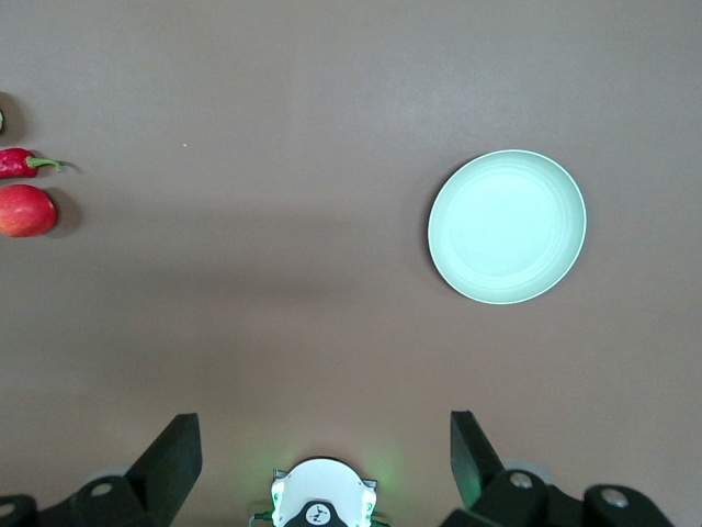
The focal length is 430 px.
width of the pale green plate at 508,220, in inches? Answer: 9in wide.
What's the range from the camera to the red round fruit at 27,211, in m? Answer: Depth: 0.60m.
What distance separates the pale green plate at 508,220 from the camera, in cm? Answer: Estimated at 62cm.
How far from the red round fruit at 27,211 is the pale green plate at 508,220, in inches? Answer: roughly 27in
